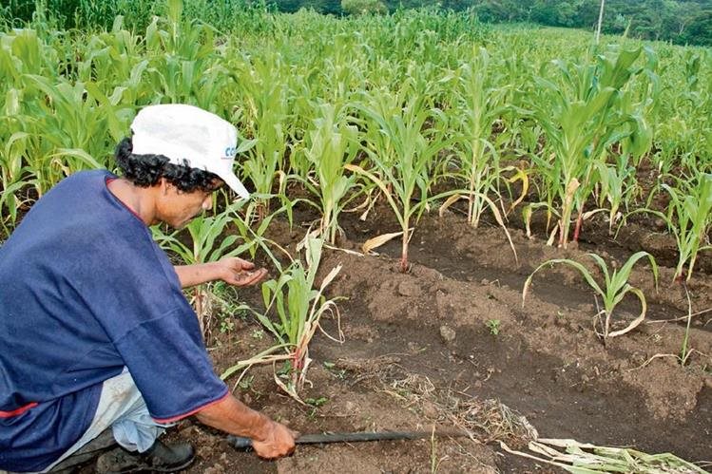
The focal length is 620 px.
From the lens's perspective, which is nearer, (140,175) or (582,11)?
(140,175)

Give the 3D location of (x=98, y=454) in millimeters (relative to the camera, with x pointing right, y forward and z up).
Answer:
(-867, 2090, -733)

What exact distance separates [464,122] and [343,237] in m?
1.23

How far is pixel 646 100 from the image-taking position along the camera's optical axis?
4.22 metres

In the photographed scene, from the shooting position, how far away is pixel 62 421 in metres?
1.76

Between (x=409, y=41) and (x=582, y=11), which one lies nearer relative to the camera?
(x=409, y=41)

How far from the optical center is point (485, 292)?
3.19 metres

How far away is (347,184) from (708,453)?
6.70 feet

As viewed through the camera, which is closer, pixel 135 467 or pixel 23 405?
pixel 23 405

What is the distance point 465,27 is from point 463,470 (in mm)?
13023

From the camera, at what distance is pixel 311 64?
19.2 ft

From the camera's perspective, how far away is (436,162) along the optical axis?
15.9ft

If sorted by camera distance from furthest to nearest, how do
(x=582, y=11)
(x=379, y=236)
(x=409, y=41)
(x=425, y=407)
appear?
(x=582, y=11)
(x=409, y=41)
(x=379, y=236)
(x=425, y=407)

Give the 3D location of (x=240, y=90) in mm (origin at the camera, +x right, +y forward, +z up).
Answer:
(-846, 4527, 1067)

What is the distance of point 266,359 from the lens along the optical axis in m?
2.43

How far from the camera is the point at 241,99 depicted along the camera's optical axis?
15.0 feet

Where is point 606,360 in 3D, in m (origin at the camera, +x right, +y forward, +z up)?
(1.09, 2.72, -0.54)

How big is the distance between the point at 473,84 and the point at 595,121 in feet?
2.45

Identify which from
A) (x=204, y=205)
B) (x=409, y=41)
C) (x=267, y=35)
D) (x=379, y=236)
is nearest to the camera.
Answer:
(x=204, y=205)

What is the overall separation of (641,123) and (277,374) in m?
2.27

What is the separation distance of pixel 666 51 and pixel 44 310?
54.3 feet

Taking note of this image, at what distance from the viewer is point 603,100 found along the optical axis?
3.25m

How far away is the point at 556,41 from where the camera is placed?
17.6 metres
